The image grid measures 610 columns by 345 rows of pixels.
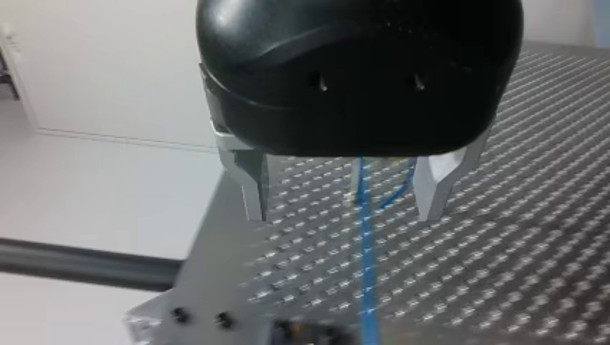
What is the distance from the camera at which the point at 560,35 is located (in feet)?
3.779

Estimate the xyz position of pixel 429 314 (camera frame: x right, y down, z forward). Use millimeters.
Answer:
(87, 93, 318)

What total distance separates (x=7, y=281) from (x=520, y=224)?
4.120ft

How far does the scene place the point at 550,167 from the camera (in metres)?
0.479

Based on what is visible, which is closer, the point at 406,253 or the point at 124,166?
the point at 406,253

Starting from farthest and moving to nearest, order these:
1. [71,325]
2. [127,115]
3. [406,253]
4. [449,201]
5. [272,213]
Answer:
[127,115], [71,325], [449,201], [272,213], [406,253]

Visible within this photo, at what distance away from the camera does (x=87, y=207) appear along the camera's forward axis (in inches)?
53.33

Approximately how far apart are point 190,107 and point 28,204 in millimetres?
586

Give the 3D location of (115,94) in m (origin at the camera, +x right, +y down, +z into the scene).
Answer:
(-0.666, -0.316, 1.505)

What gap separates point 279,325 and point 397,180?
0.694 ft

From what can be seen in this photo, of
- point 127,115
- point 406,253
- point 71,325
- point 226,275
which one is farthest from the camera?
point 127,115

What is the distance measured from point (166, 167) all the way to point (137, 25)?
468 mm

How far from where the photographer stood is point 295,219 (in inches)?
15.25

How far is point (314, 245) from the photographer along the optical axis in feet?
1.200

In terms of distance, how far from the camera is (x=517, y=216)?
0.411 meters

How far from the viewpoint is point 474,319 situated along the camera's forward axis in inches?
12.46

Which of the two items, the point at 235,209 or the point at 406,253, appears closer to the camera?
the point at 406,253

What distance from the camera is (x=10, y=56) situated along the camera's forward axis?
57.18 inches

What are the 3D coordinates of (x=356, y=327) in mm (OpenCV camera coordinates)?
(32, 98, 304)

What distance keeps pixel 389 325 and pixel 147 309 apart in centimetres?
17.3

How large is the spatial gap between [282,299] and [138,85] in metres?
1.355

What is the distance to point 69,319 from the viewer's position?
1.076m

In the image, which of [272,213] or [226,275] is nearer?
[226,275]
